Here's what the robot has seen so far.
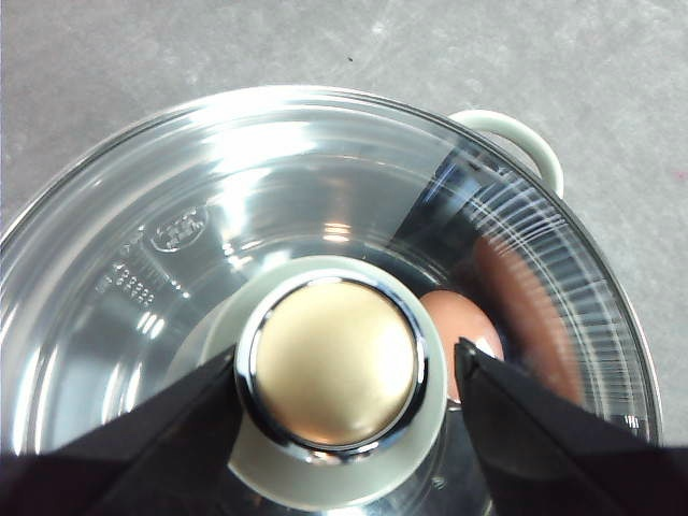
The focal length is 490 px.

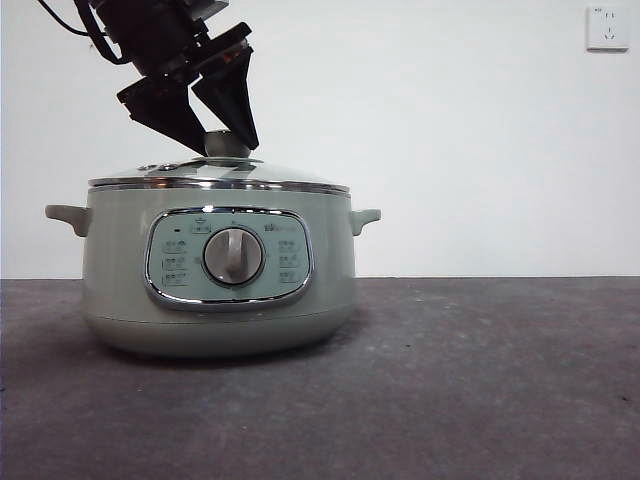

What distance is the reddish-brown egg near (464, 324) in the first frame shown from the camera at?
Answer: Roughly 9.6 inches from the viewpoint.
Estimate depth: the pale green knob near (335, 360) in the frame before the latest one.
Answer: The pale green knob near (335, 360) in the frame before the latest one sits about 4.6 inches away.
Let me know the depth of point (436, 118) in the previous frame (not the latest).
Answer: 8.4 inches or so.
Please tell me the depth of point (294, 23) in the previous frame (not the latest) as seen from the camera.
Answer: It's about 15.7 inches away.
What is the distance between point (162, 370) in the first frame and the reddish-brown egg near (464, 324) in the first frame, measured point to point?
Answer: Estimated: 5.8 inches.
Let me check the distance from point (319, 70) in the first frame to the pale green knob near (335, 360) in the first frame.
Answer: Around 12.5 inches.
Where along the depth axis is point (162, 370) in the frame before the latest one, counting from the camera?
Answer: Depth: 9.1 inches.
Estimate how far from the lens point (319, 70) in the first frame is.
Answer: It's 15.1 inches away.
